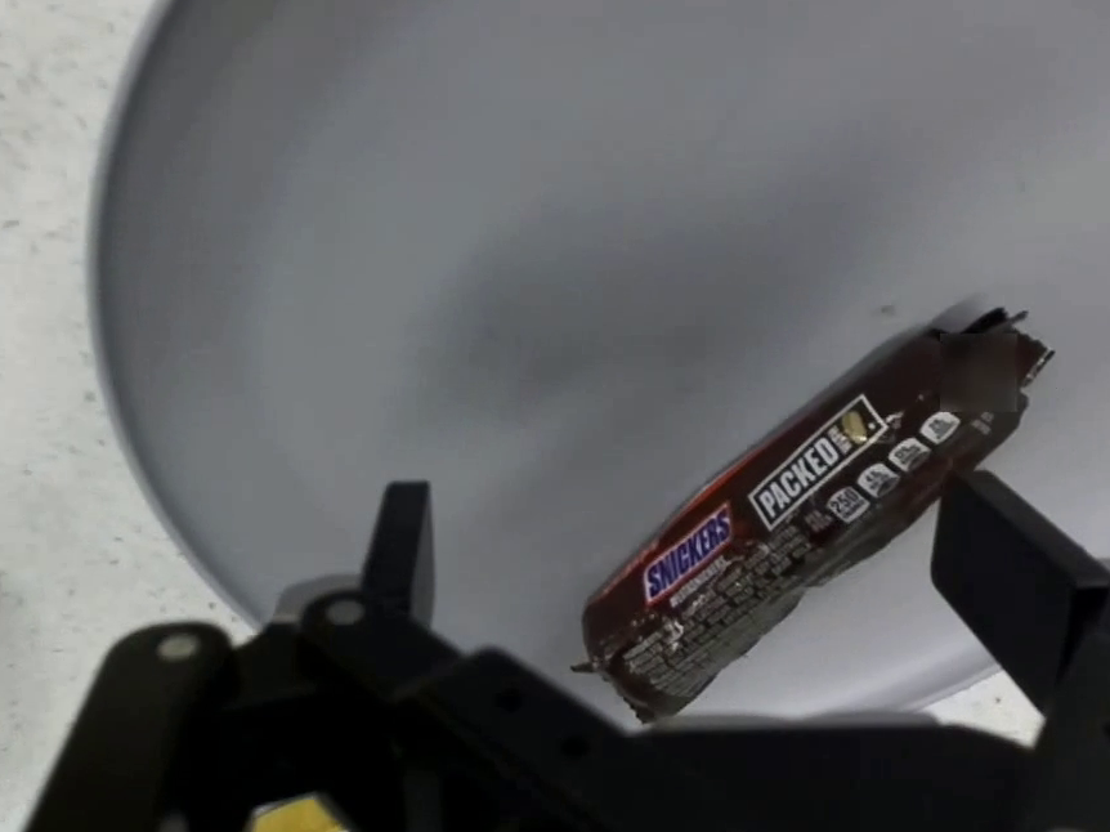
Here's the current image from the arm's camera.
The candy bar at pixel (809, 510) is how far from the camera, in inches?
8.5

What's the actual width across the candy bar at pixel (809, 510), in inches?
1.4

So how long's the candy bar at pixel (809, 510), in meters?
0.129

